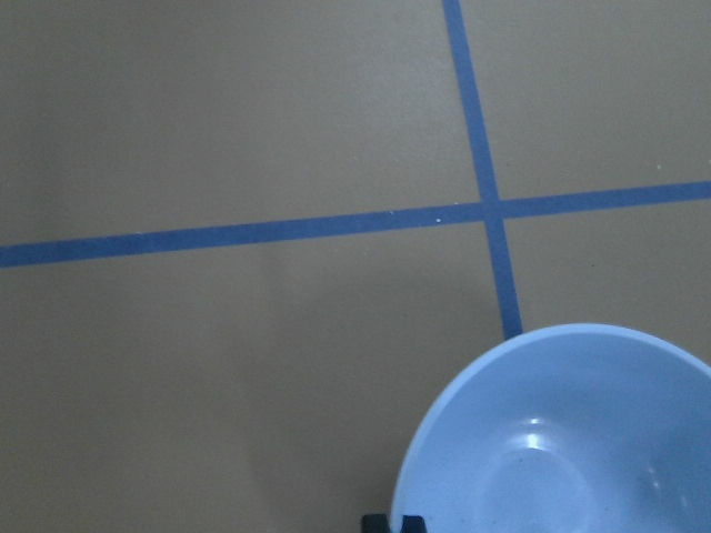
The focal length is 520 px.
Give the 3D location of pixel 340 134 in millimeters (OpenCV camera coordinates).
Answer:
(-8, -73, 280)

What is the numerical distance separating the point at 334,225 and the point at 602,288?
0.490 feet

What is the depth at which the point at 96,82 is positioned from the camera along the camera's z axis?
269 millimetres

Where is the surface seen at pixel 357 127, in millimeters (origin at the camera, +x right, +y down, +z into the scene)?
(1, -77, 282)

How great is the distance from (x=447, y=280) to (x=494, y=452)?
0.089 metres

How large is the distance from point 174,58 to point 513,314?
22.7 cm

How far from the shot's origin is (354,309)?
26.1cm

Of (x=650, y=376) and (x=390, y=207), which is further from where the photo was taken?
(x=390, y=207)

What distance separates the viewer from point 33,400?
23.3cm

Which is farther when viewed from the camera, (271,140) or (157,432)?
(271,140)

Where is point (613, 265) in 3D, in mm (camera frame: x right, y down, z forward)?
(143, -2, 285)

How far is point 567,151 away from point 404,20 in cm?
12.1

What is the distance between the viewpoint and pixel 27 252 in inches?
9.70

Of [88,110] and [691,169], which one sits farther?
[691,169]

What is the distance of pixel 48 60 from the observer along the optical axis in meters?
0.268

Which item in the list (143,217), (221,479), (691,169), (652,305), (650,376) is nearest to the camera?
(650,376)

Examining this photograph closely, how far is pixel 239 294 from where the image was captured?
25.5cm

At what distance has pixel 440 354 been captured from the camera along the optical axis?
0.261 m

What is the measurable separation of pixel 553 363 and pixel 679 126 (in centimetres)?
20.4

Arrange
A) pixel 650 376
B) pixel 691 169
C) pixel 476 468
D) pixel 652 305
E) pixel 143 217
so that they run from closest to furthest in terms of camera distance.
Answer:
pixel 650 376 < pixel 476 468 < pixel 143 217 < pixel 652 305 < pixel 691 169

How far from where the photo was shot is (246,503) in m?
0.236

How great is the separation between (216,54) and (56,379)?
18.4 centimetres

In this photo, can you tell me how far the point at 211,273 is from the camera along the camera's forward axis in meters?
0.255
